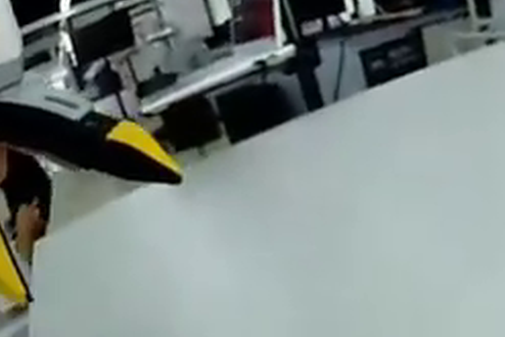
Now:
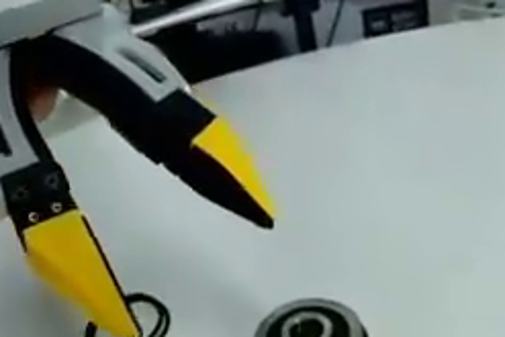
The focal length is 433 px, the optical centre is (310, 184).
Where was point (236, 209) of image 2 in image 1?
moved
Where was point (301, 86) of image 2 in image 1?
[314, 148]
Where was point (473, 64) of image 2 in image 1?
[476, 102]
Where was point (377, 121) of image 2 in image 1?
[392, 179]
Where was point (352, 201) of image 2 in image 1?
[380, 266]
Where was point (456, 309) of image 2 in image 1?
out of view
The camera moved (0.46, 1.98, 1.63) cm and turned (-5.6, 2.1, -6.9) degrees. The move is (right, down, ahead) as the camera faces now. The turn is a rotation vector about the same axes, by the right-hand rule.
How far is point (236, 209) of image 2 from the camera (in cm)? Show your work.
In image 1: it moved, so can't triangulate
Depth ≈ 17.4 cm
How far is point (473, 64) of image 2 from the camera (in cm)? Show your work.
In image 1: (476, 102)
Lens distortion: too large to triangulate
Depth ≈ 49.0 cm
